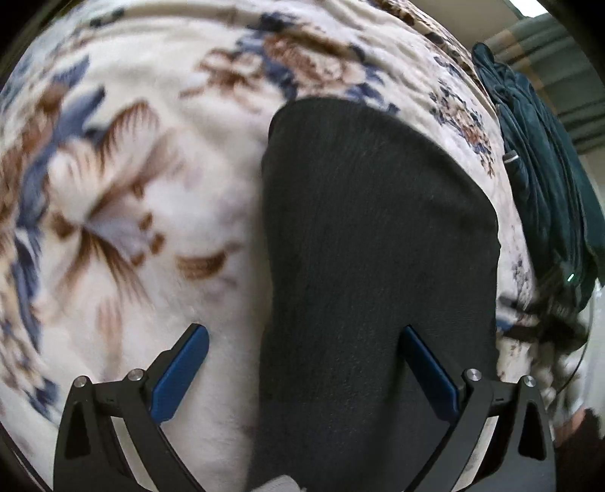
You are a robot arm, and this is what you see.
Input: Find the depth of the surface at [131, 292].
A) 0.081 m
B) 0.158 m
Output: A)
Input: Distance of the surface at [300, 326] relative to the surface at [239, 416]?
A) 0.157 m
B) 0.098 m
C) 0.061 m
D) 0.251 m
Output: C)
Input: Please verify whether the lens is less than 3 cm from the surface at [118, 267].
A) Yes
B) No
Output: B)
